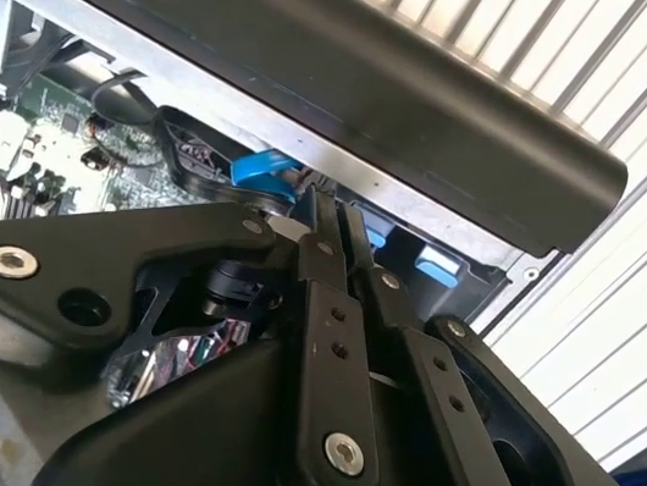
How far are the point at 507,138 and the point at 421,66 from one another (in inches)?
1.35

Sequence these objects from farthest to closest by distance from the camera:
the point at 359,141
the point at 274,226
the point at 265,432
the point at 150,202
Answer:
the point at 150,202
the point at 359,141
the point at 274,226
the point at 265,432

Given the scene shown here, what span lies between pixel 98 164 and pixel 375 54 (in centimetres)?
25.6

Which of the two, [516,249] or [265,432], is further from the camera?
[516,249]

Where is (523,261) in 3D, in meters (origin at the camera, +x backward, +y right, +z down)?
(-0.165, 0.068, 0.006)

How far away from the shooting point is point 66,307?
2.79 inches

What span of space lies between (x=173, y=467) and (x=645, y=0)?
314 millimetres

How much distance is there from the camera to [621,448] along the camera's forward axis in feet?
1.39

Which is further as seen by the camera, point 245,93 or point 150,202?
point 150,202

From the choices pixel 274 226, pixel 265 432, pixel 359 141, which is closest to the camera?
pixel 265 432

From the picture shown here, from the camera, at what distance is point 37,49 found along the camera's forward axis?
0.610 ft

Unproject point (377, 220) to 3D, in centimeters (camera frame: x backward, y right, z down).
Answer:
(-18.1, 2.0, -0.8)

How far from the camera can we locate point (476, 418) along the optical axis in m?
0.09

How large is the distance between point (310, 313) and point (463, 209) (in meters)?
0.09

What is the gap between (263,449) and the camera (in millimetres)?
70

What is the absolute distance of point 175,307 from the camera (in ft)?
0.36

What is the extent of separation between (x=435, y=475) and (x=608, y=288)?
0.33 m

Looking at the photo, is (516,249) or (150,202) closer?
(516,249)

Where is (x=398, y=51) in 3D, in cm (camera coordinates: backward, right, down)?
(-14.2, 2.2, -5.7)

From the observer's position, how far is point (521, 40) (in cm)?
27.5

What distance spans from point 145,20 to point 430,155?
0.314 feet

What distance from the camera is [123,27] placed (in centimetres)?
14.5

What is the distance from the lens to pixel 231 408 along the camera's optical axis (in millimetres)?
73
